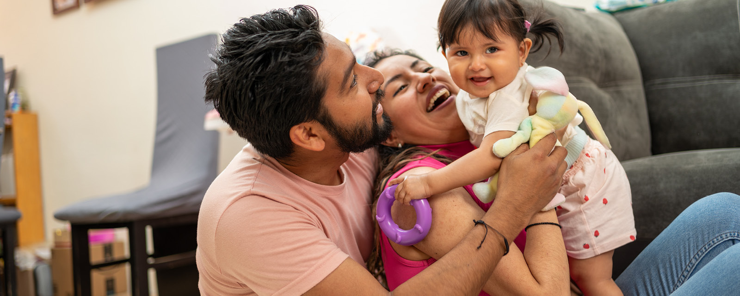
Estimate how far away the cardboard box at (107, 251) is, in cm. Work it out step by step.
Endpoints: (89, 254), (125, 250)
Actual span ≈ 23.1 cm
Span in the image = √((125 - 89)² + (254 - 250)²) = 36 px
Focal length ≈ 520 px
Depth = focal length × actual span / span in the image = 520 × 23.1 / 36 = 333.7 cm
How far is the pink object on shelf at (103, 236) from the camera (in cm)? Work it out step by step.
Endpoints: (88, 237), (115, 235)
Actual span ≈ 18.5 cm
Span in the image = √((115 - 88)² + (237 - 235)²) = 27 px
Depth = focal length × actual span / span in the image = 520 × 18.5 / 27 = 356.3 cm
